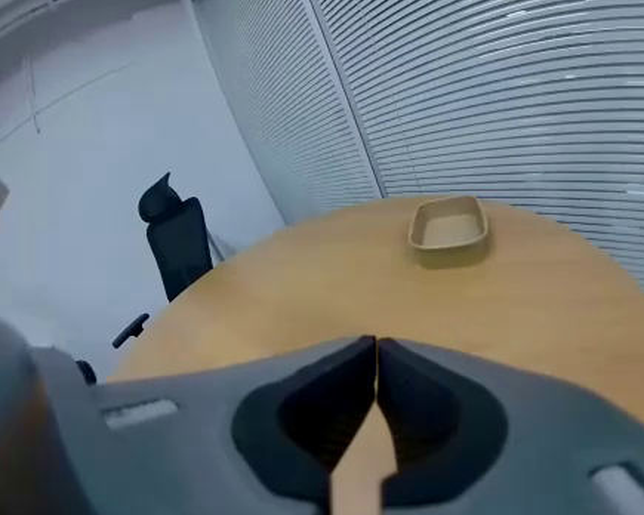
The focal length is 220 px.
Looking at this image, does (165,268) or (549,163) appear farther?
(165,268)

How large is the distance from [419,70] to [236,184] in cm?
145.1

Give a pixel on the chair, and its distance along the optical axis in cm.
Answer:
(176, 241), 106.5 cm

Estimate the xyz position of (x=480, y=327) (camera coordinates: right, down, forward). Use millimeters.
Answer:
(176, 86, 212)

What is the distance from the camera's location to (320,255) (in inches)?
21.37

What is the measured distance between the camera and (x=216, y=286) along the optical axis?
66.5cm

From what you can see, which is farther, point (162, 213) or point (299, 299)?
point (162, 213)

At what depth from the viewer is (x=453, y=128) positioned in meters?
0.465

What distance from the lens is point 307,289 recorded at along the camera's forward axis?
1.467 ft

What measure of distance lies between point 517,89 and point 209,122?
1770mm

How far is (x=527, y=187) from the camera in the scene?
1.303ft

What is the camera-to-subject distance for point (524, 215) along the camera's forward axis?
11.93 inches

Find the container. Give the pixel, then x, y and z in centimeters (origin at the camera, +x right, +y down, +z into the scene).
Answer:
[449,227], at (25.0, -5.7, 39.2)

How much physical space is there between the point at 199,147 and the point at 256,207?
1.983 ft

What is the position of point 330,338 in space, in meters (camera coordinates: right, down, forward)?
(0.010, 0.114, 0.314)

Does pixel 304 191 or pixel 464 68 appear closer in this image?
pixel 464 68

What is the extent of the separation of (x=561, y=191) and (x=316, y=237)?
67.2 centimetres

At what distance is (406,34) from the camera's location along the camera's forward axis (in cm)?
39.0

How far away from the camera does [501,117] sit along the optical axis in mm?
355
